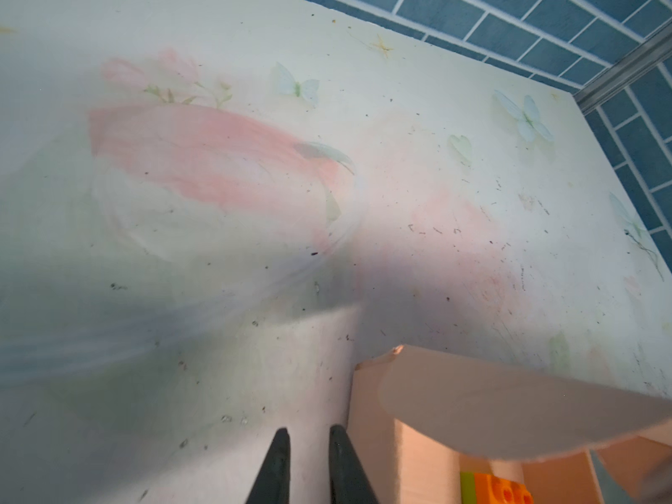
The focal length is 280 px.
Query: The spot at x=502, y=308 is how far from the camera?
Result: About 0.27 metres from the camera.
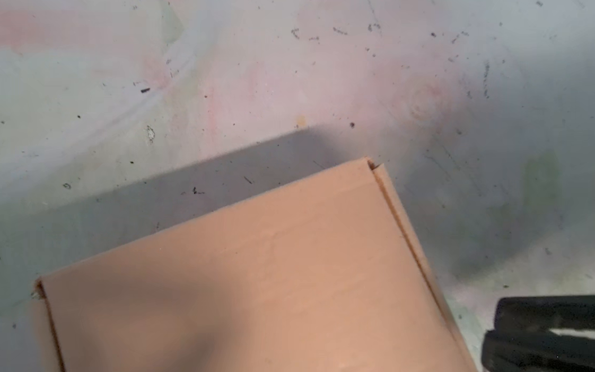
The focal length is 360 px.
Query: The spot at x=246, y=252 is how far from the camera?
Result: About 0.14 metres from the camera.
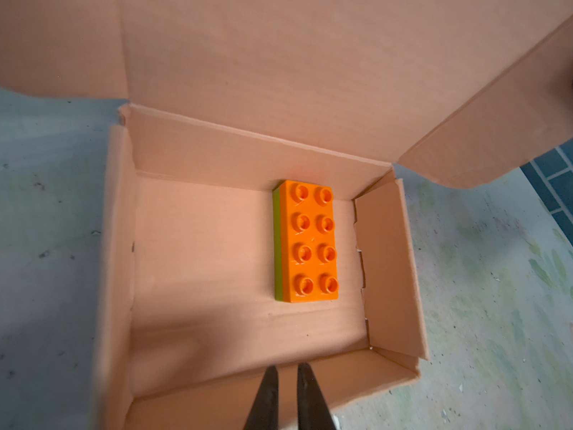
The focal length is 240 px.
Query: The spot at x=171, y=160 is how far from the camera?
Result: About 0.12 metres from the camera.
